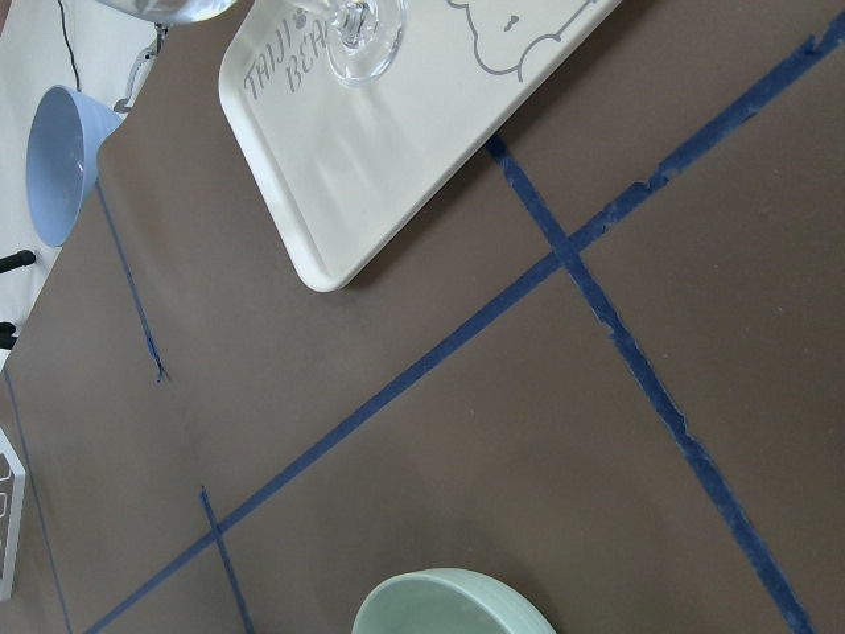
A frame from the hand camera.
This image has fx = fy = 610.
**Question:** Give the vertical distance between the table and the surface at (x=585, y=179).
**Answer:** ~0.0 cm.

